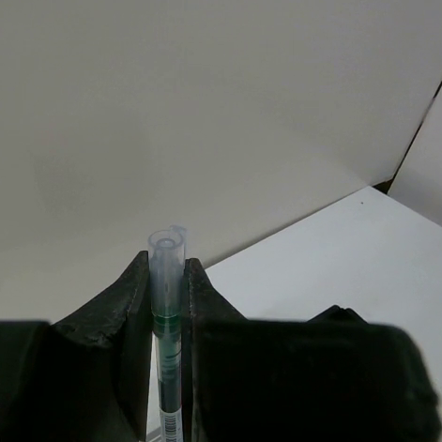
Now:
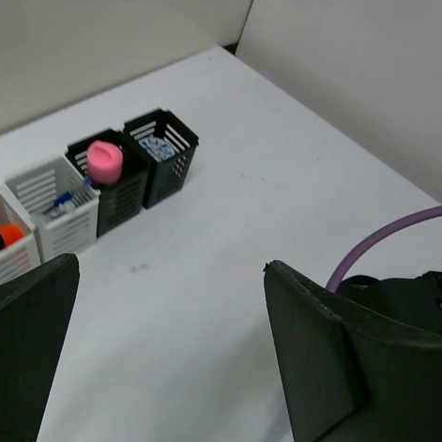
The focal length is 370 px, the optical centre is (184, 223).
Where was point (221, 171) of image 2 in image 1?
hidden
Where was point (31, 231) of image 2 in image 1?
out of view
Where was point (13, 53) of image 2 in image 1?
[137, 227]
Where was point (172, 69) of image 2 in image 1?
[317, 220]
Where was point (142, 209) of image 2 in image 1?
out of view
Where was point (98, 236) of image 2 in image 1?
out of view
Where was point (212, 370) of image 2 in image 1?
out of view
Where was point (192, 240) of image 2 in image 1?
out of view
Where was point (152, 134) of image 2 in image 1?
hidden
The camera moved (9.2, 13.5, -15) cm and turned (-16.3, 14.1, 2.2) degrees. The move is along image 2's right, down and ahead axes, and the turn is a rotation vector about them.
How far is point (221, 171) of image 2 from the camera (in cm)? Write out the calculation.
In image 1: hidden, so can't triangulate
Estimated depth ≈ 64.1 cm
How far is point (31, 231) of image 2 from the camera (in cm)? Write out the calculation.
In image 1: out of view, so can't triangulate
Estimated depth ≈ 38.3 cm
